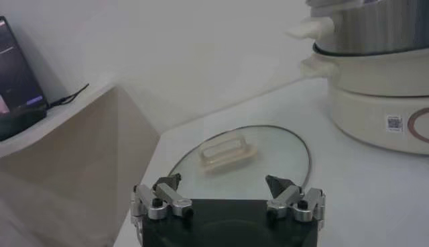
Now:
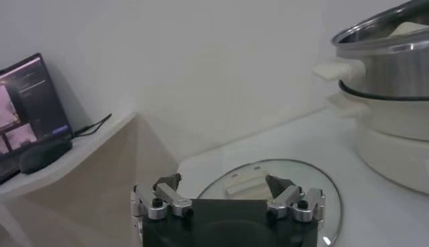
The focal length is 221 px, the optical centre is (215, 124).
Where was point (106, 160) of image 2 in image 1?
[86, 132]
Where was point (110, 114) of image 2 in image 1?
[88, 84]
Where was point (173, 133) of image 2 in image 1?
[154, 103]
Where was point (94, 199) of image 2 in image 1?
[77, 171]
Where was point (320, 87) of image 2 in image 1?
[300, 56]
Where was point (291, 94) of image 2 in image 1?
[272, 63]
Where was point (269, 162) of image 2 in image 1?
[247, 129]
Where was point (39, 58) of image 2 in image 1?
[4, 22]
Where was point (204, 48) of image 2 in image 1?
[183, 14]
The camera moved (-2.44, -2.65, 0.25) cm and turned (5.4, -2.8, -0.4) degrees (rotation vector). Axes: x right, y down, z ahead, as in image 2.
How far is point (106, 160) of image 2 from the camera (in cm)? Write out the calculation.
Same point in image 1: (86, 132)
Lens distortion: small
Corrected for the turn = (86, 132) rotated by (-5.4, 2.8, 0.4) degrees = (99, 152)
Parallax in y = 152 − 160 = -8 px, too small to triangulate
Depth by eye ≈ 72.5 cm
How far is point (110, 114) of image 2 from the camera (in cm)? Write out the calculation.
Same point in image 1: (88, 84)
Lens distortion: small
Corrected for the turn = (88, 84) rotated by (-5.4, 2.8, 0.4) degrees = (104, 105)
Parallax in y = 105 − 114 = -9 px, too small to triangulate
Depth by eye ≈ 67.4 cm
